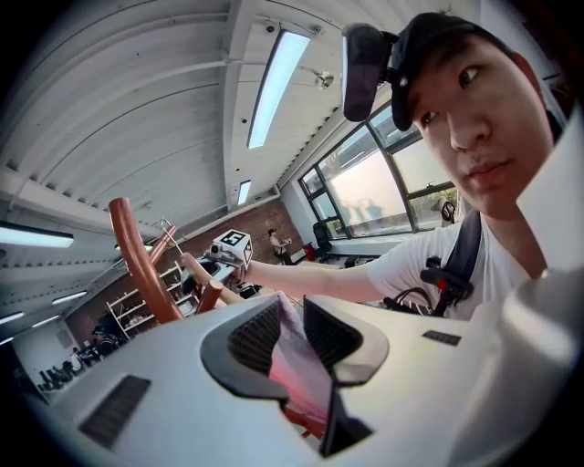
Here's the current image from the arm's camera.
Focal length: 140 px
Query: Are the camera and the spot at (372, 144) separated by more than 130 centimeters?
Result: Yes
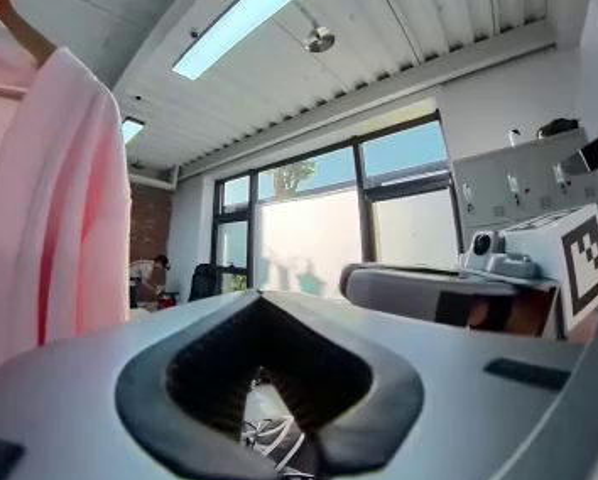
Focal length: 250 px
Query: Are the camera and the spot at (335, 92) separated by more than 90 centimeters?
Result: Yes
